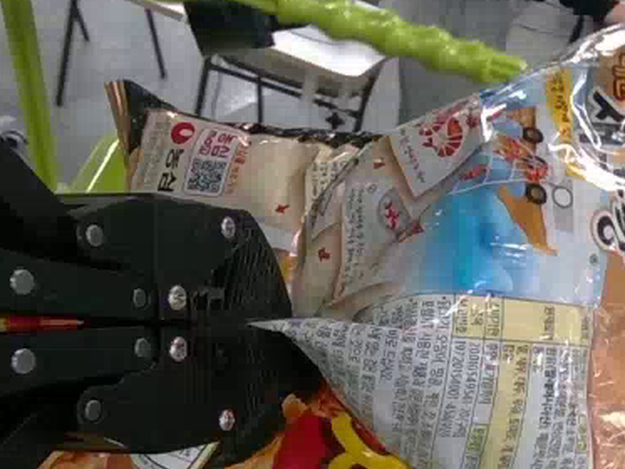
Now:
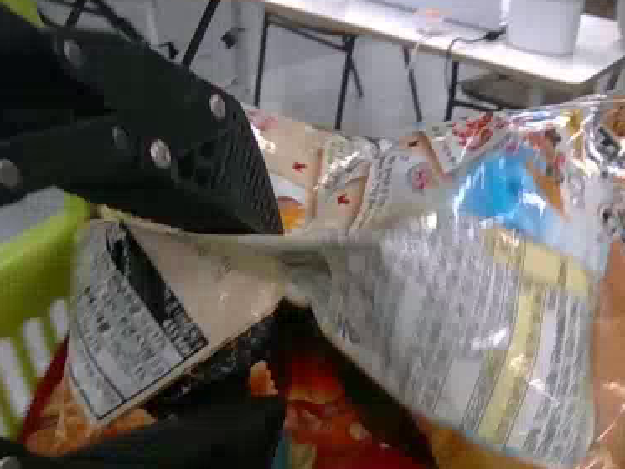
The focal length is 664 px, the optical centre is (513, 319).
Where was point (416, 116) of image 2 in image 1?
[158, 67]
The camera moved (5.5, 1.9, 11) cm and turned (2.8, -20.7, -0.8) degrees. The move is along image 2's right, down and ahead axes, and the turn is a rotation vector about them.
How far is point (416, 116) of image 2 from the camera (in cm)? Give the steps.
In image 1: (158, 67)
Lens distortion: small
Corrected for the turn = (158, 67) rotated by (-2.8, 20.7, 0.8) degrees = (432, 126)
Disparity in x = 432 - 416 = 16 px
Pixels from centre = 432 - 513 = -81 px
Depth = (focal length * move right - pixels from centre * move ahead) / disparity = (664 * 5.5 - (-81) * 11) / 16 = (3652 - (-891)) / 16 = 4543 / 16 = 283.9 cm
